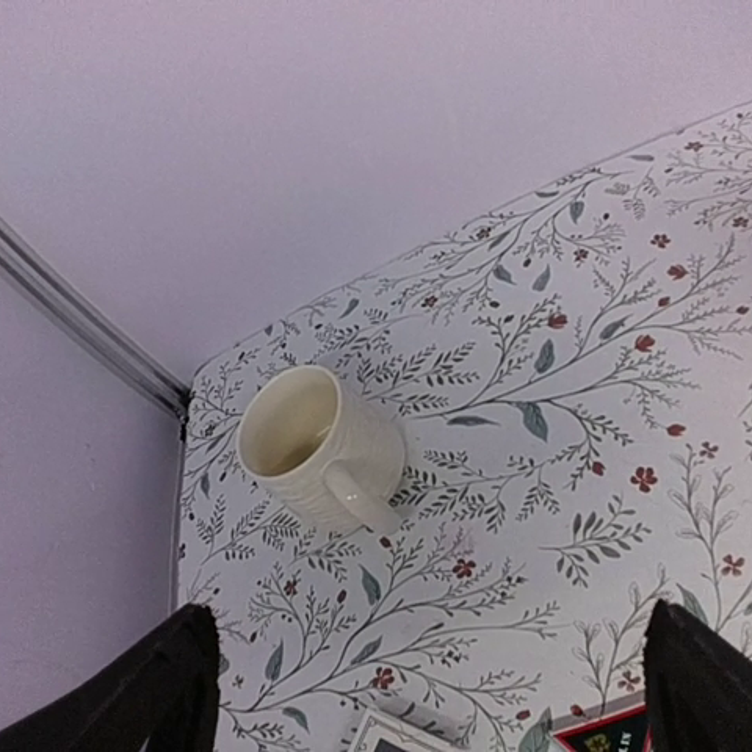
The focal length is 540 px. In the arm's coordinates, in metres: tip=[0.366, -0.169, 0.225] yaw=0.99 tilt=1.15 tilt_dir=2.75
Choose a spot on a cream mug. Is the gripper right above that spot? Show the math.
Cream mug: pixel (342, 437)
Where the gripper would land: (582, 690)
Error right in the picture: about -0.122 m
Error up in the picture: about 0.155 m
Picture right, in the arm's axes = (cos(yaw), sin(yaw)) = (cos(0.99), sin(0.99)) = (0.549, 0.836)
Picture up, in the arm's axes = (-sin(yaw), cos(yaw)) = (-0.836, 0.549)
Move = error right * picture right + error up * picture up = -0.122 * (0.549, 0.836) + 0.155 * (-0.836, 0.549) = (-0.197, -0.017) m
Goal = tip + move = (0.366, -0.169) + (-0.197, -0.017) = (0.169, -0.186) m
Distance to move = sqrt((-0.197)^2 + (-0.017)^2) = 0.198 m
Lined up (within 0.02 m)? 0.198 >= 0.02, so no
